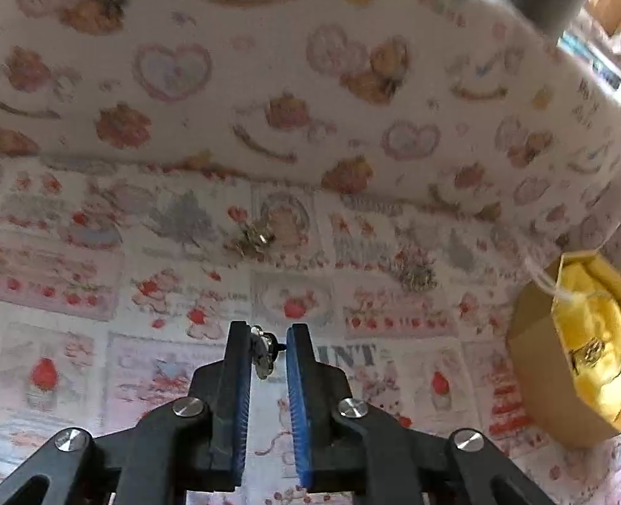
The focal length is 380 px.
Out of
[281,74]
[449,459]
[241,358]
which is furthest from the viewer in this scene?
[281,74]

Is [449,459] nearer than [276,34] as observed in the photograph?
Yes

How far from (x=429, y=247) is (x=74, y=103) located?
216 mm

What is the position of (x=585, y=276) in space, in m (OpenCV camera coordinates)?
(0.192, 0.019, 0.214)

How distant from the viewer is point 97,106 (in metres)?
0.153

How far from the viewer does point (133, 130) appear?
0.555ft

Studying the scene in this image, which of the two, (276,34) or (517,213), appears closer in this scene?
(276,34)

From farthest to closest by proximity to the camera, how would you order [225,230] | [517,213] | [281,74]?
[517,213] > [225,230] > [281,74]

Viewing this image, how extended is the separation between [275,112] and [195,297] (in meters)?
0.096

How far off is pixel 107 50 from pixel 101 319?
115 mm

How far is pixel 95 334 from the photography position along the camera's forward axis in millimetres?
130

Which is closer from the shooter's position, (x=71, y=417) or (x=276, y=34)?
(x=71, y=417)

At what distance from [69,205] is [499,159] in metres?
0.254

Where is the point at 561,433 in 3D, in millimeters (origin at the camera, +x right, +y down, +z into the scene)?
(150, 106, 170)

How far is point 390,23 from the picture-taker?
144mm

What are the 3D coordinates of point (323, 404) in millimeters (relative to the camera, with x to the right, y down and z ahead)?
(4, 35, 83)

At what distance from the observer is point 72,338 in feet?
0.408

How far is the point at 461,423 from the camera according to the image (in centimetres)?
16.5

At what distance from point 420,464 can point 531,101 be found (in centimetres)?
20.6

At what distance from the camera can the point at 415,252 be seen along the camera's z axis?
8.83 inches

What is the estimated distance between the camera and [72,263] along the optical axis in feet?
0.464

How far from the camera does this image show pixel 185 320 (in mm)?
150

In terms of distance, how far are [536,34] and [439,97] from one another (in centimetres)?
7.1
